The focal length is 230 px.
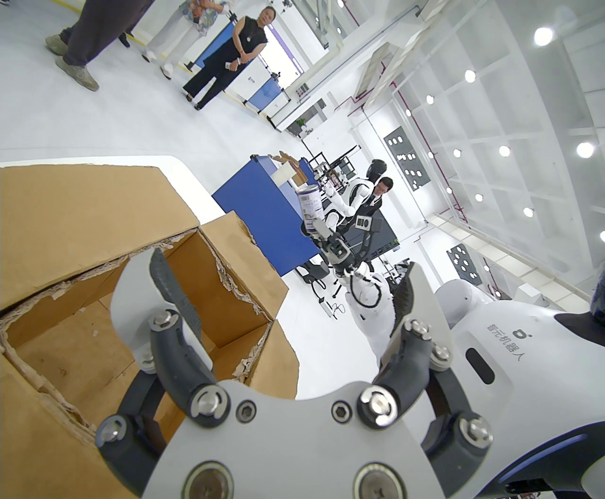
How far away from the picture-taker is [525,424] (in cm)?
25.7

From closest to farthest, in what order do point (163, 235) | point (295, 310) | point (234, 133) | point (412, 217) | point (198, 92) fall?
point (163, 235)
point (295, 310)
point (198, 92)
point (234, 133)
point (412, 217)

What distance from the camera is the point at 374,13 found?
3.99m

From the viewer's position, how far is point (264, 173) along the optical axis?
1133 mm

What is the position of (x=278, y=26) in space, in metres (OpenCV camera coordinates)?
(-0.356, -5.304, 4.984)

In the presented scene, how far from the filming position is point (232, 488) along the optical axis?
0.04 meters

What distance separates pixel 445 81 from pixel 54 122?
5888mm

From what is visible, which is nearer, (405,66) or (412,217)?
(405,66)

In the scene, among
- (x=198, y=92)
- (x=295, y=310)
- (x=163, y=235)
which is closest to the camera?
(x=163, y=235)

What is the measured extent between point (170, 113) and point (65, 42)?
41.82 inches

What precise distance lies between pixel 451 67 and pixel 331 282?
443.2 cm

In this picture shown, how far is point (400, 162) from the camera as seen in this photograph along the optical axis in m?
6.31

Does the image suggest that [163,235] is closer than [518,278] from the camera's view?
Yes

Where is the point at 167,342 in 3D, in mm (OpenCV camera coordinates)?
(-39, 28, 69)

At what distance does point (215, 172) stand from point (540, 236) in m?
5.97

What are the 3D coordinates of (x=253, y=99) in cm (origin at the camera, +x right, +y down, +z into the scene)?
(-96.0, -365.8, 528.2)

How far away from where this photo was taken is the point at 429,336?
82 mm

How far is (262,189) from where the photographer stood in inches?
45.72

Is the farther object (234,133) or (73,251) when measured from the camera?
(234,133)

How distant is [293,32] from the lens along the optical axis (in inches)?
199.44

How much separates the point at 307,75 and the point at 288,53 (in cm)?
67.6

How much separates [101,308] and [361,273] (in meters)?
0.49

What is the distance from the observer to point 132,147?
1.74 meters
